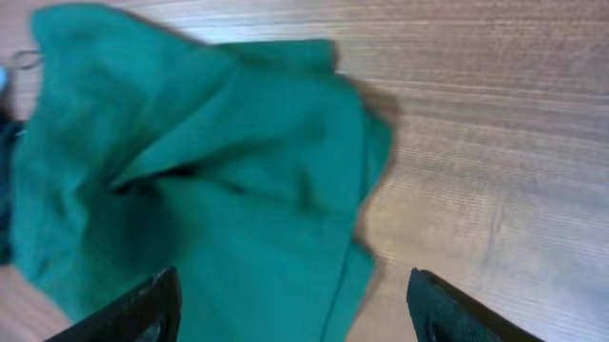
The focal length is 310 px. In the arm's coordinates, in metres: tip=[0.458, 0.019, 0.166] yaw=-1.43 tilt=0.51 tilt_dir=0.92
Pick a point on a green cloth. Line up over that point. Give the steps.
Green cloth: pixel (200, 161)
Going straight down, the gripper lands at: (379, 198)
Gap right in the image ~ -0.173 m
Gap up in the image ~ 0.029 m
Image right, in the arm's axes = (cos(yaw), sin(yaw)) = (cos(-1.43), sin(-1.43)) = (0.140, -0.990)
Image up, in the arm's axes = (-sin(yaw), cos(yaw)) = (0.990, 0.140)
Move = gap right * image right + gap up * image up = -0.173 * (0.140, -0.990) + 0.029 * (0.990, 0.140) = (0.004, 0.175) m
Target = tip + move = (0.458, 0.019) + (0.004, 0.175) = (0.462, 0.194) m
Length of the move = sqrt(0.004**2 + 0.175**2) = 0.175 m
Lined up before the move (within 0.02 m)? 0.175 >= 0.02, so no
